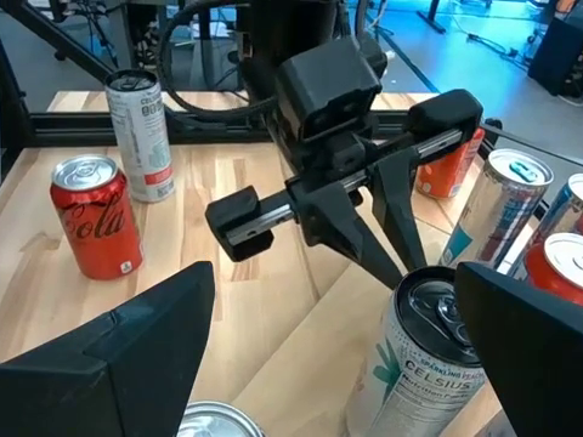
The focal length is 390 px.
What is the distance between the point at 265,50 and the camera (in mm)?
255

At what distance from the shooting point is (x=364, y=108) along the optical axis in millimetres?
229

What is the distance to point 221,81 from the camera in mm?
2452

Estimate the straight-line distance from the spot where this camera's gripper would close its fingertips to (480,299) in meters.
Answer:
0.034

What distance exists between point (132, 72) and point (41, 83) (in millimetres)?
2298

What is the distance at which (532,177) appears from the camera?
1.002 ft

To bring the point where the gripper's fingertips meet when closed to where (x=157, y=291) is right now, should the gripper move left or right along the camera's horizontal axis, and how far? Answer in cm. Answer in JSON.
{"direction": "left", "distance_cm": 4.4}

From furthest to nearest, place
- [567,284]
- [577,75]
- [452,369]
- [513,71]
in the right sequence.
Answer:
1. [513,71]
2. [577,75]
3. [567,284]
4. [452,369]

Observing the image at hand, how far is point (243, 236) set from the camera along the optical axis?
0.245m

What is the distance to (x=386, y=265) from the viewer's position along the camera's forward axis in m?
0.221

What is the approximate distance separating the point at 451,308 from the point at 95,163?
1.089ft

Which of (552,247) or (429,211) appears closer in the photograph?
(552,247)

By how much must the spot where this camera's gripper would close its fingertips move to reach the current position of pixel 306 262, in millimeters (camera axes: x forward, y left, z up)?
(353, -3, -34)

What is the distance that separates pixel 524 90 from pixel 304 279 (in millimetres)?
3277

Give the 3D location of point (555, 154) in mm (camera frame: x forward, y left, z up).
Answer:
(344, -239, 58)

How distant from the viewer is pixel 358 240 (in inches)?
8.80

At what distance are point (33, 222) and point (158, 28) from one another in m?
1.357

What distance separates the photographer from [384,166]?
0.755 ft

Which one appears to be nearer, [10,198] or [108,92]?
[108,92]

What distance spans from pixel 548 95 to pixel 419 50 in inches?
45.16

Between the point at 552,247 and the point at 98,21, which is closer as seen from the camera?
the point at 552,247

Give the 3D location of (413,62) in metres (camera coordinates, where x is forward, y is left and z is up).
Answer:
(3.250, -1.027, 1.311)

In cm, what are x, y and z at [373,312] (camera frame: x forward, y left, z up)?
(36.1, -7.6, -8.7)

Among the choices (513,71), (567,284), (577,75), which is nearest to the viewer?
(567,284)

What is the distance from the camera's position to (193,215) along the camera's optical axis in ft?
1.666

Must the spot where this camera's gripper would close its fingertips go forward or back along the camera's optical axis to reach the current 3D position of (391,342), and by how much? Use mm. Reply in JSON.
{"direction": "forward", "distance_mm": 73}

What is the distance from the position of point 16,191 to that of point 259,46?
0.432 m
